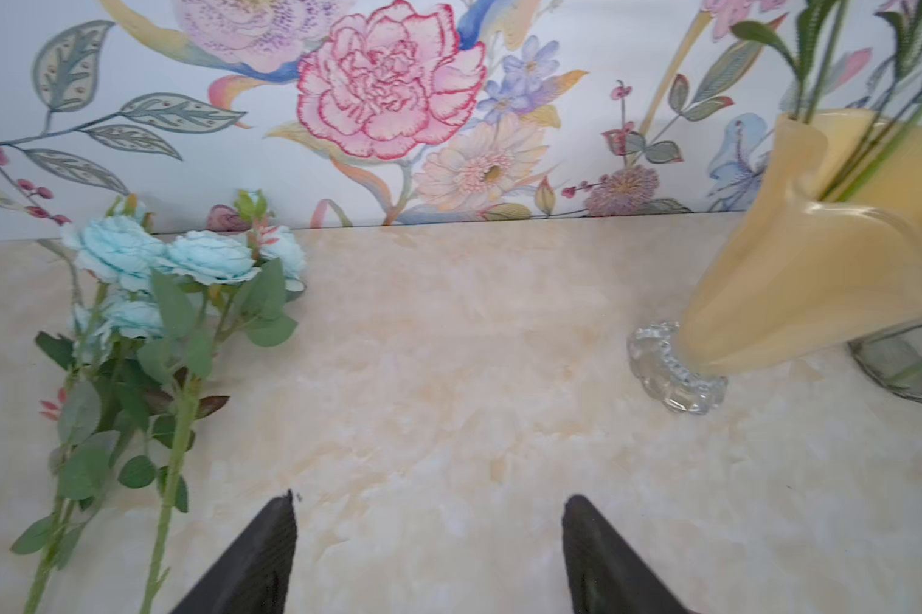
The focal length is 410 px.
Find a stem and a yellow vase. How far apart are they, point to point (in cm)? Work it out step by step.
Stem: at (187, 410), depth ≈ 28.5 cm
Yellow vase: at (823, 273), depth ≈ 22.5 cm
Difference in the image plane ≈ 39.5 cm
Depth difference = 28.5 - 22.5 = 6.0 cm
Straight-line distance = √(difference in the image plane² + depth difference²) = √(39.5² + 6.0²) = 40.0 cm
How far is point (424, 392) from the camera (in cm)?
36.1
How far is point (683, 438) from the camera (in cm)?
36.6
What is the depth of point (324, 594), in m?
0.279
